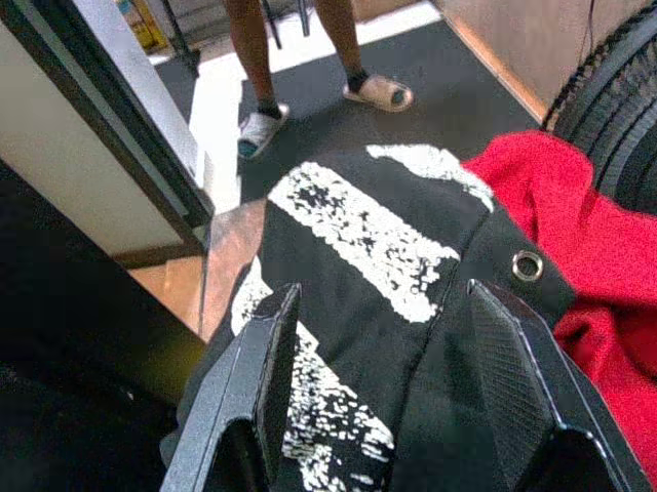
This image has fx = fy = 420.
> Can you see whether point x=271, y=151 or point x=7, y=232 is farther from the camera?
point x=271, y=151
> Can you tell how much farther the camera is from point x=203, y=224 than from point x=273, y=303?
36.6 inches
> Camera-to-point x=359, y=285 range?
6.7 inches
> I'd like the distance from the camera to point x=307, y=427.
5.7 inches
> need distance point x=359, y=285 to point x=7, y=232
8.5 inches
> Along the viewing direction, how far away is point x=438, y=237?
6.8 inches
